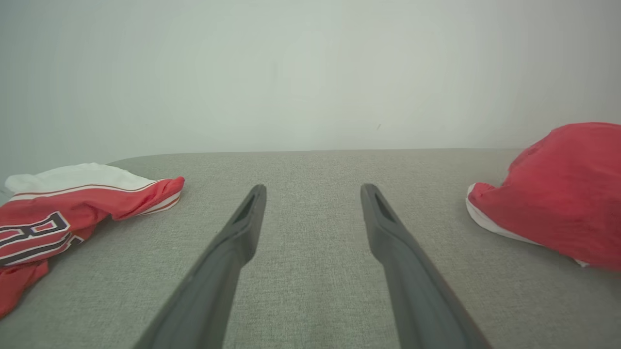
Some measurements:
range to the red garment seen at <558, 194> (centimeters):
20.2
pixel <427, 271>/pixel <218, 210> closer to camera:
pixel <427, 271>
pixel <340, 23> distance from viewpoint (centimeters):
50.0
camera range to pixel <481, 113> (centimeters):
62.3
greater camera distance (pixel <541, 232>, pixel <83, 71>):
pixel <83, 71>
